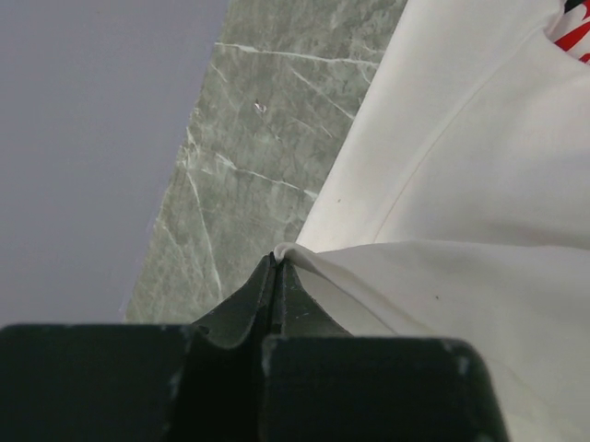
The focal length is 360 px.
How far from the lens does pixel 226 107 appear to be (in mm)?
331

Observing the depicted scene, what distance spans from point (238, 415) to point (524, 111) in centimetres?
19.9

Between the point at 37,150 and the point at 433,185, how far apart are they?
308mm

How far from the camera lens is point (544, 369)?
17.3cm

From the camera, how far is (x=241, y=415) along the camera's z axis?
0.063 metres

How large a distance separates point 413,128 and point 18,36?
0.910 ft

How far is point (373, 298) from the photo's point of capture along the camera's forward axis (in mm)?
200

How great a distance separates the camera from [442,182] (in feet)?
0.692

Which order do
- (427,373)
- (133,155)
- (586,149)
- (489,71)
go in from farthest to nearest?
(133,155)
(489,71)
(586,149)
(427,373)

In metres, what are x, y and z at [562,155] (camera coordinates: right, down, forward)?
(0.130, -0.033, 0.173)

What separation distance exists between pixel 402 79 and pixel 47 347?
23.6 centimetres

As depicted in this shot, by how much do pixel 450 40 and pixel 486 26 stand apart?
19 millimetres

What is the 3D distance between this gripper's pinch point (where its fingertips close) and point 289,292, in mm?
46

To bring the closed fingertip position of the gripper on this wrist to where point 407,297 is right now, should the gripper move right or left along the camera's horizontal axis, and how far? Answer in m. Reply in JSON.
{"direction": "right", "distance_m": 0.070}

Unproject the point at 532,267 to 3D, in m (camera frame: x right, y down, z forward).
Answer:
(0.118, 0.022, 0.177)

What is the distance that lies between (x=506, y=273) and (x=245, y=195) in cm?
20.6

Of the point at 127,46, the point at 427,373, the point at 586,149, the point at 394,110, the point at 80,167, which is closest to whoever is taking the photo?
the point at 427,373

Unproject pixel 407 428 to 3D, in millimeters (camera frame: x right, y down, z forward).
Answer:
(9, 17, 29)

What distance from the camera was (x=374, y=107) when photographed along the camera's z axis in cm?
23.6

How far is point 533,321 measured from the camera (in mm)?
176

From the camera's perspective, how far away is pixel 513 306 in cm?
18.1

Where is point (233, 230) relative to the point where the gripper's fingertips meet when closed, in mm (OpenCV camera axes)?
(-48, -11, 174)

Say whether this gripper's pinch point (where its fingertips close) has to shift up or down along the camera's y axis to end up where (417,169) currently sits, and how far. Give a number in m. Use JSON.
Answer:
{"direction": "up", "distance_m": 0.051}

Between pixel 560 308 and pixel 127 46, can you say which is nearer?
pixel 560 308

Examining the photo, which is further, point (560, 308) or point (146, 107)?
point (146, 107)

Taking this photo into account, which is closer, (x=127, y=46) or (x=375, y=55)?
(x=375, y=55)

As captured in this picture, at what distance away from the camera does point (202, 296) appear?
0.351 meters
